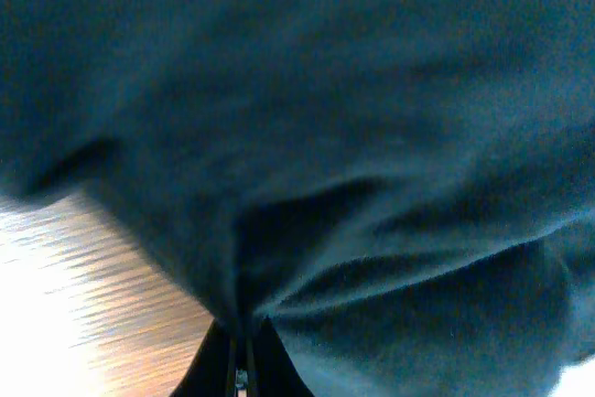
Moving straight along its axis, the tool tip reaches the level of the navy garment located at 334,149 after 14 millimetres.
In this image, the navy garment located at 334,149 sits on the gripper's right.
